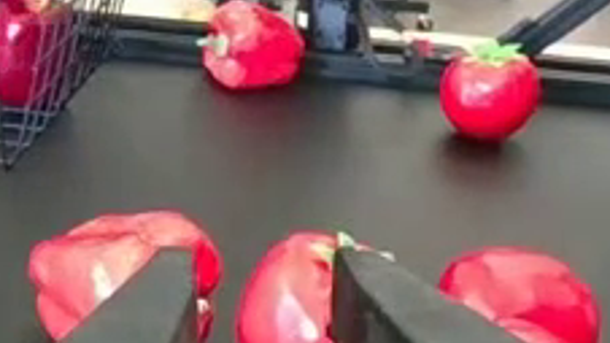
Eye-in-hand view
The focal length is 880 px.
### Pulling the tomato at [489, 85] toward the side edge of the photo it's closest to: right or left?
right

### Approaching the red bell pepper at [255, 44] to sweep it over to the tomato at [489, 85]: come at it from the right or left, in camera terms?
left

